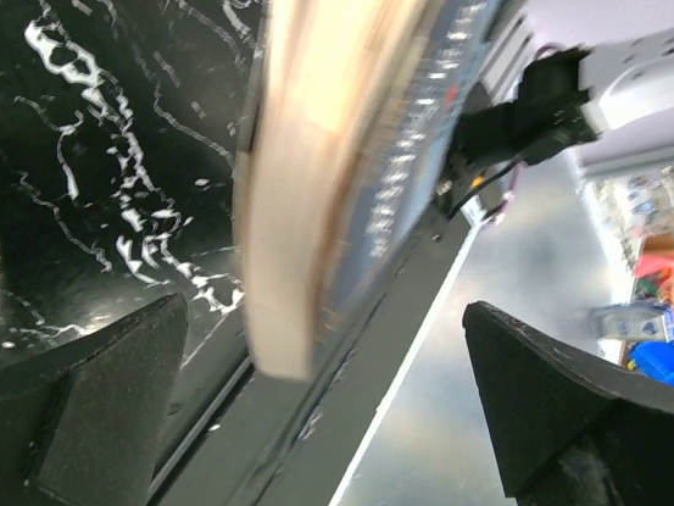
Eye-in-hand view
[request] Estimate how far the surface at column 460, row 474 lies from the surface at column 234, row 157 in the physical scene.
[a] 205 millimeters
[b] 379 millimeters
[reply] b
[request] Give an estimate of the distance between the surface at column 145, row 10 and the surface at column 484, row 431.
[a] 500 millimeters
[b] 288 millimeters
[reply] a
[request] need distance the surface at column 351, row 38 to the surface at column 67, row 87
[a] 110 millimeters
[b] 51 millimeters
[c] 238 millimeters
[reply] c
[request] Distance of the surface at column 460, row 474 from the lens?
[a] 247 millimeters
[b] 479 millimeters
[c] 128 millimeters
[reply] b
[request] Checking: how far is the surface at column 67, row 87 from my camera right now?
[a] 186 millimeters
[b] 129 millimeters
[c] 89 millimeters
[d] 268 millimeters
[reply] d
[request] Where along the depth axis is the surface at column 351, row 38, counting from the camera?
[a] 97 millimeters
[b] 24 millimeters
[c] 38 millimeters
[d] 61 millimeters
[reply] a
[request] Distance from camera: which is greater, the surface at column 234, row 157 or the surface at column 484, row 431?
[a] the surface at column 484, row 431
[b] the surface at column 234, row 157
[reply] a
